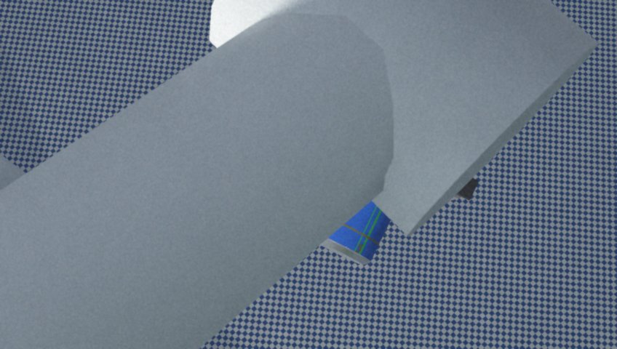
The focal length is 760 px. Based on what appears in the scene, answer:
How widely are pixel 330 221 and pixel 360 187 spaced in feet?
0.049

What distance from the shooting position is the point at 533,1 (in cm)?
25.5

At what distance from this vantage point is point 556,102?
174.1 cm

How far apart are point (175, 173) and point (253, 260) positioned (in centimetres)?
3.5

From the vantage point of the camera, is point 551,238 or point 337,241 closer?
point 337,241

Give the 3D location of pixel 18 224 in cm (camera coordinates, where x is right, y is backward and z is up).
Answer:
(-7.9, -20.5, -1.4)

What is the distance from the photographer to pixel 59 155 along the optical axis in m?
0.230

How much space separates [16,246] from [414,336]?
57.84 inches

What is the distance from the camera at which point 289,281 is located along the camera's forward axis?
163.0cm

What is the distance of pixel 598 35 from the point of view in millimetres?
1787

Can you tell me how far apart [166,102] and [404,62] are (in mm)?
77

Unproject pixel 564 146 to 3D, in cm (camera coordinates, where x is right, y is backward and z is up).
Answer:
(58.0, -171.4, 6.3)

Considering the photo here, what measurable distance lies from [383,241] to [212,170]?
4.779 ft

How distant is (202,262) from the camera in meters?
0.214

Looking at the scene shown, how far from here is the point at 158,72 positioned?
5.768ft

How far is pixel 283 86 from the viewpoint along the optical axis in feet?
0.768

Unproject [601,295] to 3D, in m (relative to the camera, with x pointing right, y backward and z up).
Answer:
(0.629, -1.624, -0.260)

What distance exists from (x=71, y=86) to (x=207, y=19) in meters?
0.352

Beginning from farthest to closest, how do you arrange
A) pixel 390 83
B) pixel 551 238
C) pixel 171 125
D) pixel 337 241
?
pixel 551 238 > pixel 337 241 > pixel 390 83 > pixel 171 125

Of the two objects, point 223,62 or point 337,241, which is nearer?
point 223,62

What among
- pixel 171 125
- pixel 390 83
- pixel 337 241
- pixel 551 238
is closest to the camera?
pixel 171 125

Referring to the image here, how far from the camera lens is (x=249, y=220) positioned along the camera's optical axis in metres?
0.221

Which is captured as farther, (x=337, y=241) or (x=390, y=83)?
(x=337, y=241)
